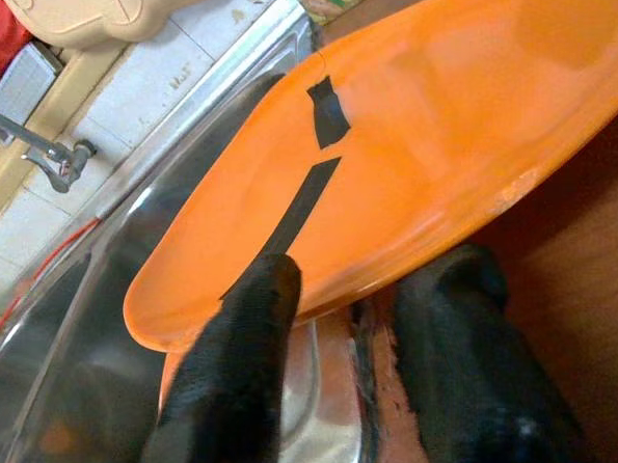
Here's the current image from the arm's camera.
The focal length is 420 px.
Prompt: I need to know: is the spot at pixel (42,409) nearer the camera than the spot at pixel (398,326) is? Yes or no?
Response: no

Prompt: What's the distance from my viewpoint to the spot at pixel (55,263)?
Response: 0.699 metres

Prompt: How far is the spot at pixel (42,409) located from the spot at pixel (398,326)?
Response: 0.445 metres

Prompt: How far does the camera sit from the spot at pixel (223,257)?
Response: 0.210 metres

Prompt: Guess how far the spot at pixel (246,82) is from the lens.
Response: 0.450 metres

